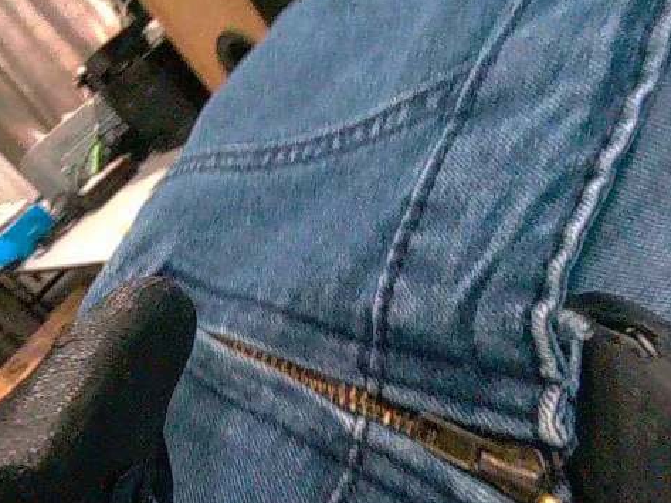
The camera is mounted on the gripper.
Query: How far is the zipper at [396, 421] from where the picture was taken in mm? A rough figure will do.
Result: Around 91 mm.
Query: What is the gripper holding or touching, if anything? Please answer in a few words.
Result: A blue denim garment
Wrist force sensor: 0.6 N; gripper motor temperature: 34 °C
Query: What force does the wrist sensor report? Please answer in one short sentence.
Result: The wrist force sensor reports 0.6 N.
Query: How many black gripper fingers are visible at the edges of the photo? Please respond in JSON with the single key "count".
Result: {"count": 2}
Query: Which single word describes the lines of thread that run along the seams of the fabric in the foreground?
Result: Stitching
